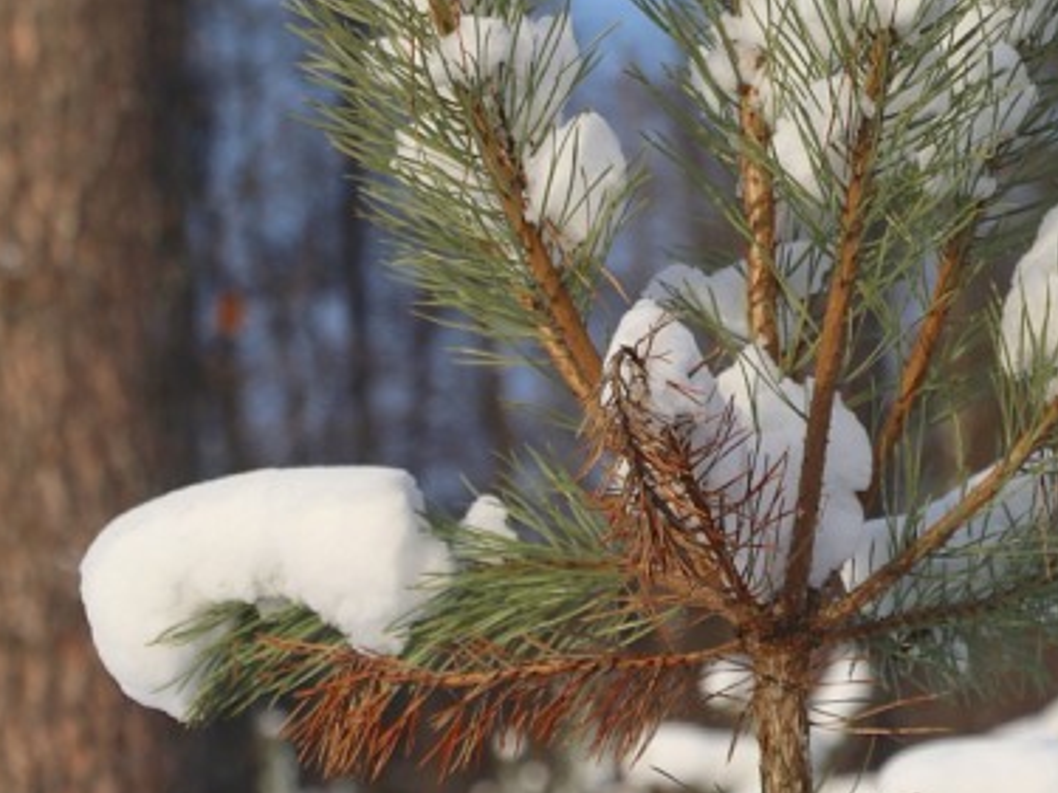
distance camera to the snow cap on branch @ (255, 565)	129 centimeters
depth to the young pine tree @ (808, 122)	125 centimeters
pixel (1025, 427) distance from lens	128 centimeters
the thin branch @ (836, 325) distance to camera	126 centimeters
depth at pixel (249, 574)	129 centimeters
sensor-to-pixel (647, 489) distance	121 centimeters
